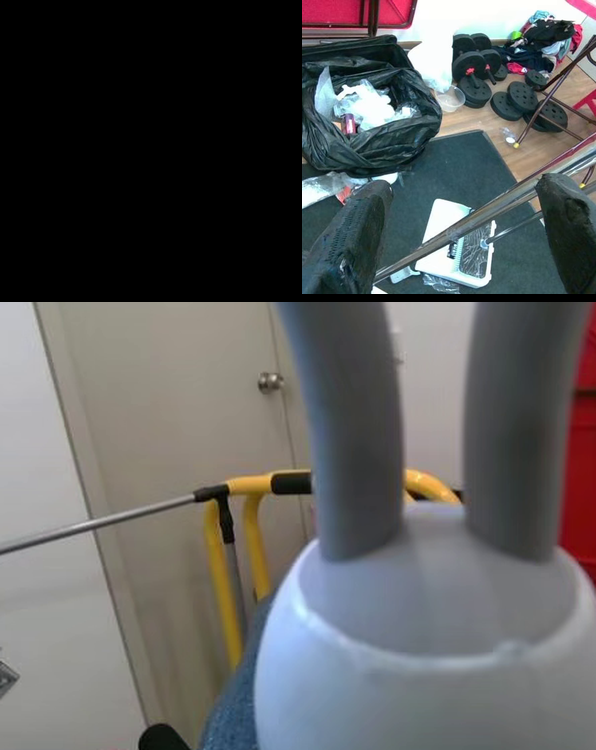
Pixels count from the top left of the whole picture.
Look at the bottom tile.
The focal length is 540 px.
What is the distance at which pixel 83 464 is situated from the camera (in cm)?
110.6

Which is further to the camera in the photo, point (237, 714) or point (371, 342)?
point (237, 714)

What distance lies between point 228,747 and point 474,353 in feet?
0.194

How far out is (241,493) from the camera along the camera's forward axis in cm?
114.5

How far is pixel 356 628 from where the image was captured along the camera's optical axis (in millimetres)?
61

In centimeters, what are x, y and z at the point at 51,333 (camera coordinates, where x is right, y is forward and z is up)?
(-46.4, 102.2, 36.4)

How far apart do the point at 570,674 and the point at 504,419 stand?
30mm

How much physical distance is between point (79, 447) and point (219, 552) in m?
0.376

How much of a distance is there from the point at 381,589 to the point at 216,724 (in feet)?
0.110

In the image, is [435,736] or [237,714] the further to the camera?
[237,714]

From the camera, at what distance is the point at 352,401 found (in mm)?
57

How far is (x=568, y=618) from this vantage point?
0.062 meters

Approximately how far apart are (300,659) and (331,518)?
0.017 metres

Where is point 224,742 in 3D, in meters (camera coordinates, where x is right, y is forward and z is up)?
(-0.010, 0.075, -0.029)

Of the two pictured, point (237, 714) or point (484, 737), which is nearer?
point (484, 737)

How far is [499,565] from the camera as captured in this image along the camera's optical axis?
2.50 inches

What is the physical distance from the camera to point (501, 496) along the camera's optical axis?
0.209 ft

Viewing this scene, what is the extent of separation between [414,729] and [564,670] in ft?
0.061

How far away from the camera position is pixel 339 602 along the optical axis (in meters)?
0.063

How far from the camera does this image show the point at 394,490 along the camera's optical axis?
0.063 meters

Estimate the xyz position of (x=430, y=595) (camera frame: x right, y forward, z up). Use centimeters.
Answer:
(1.5, 6.1, -0.8)
